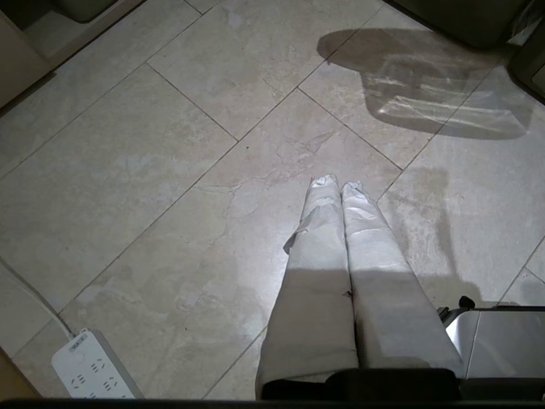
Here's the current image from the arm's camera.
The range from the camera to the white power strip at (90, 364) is 74.3cm.
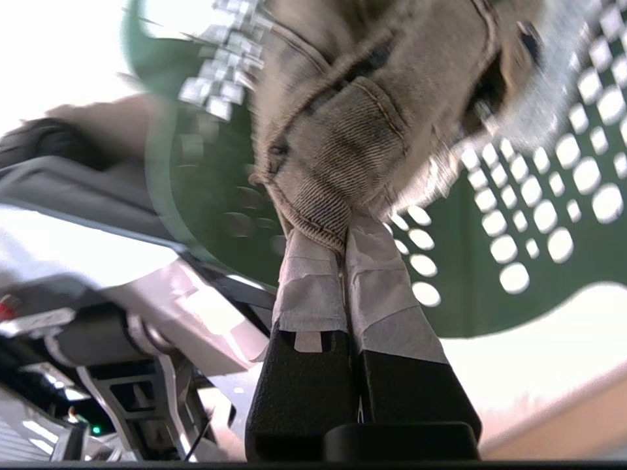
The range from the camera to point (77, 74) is 51.9cm.
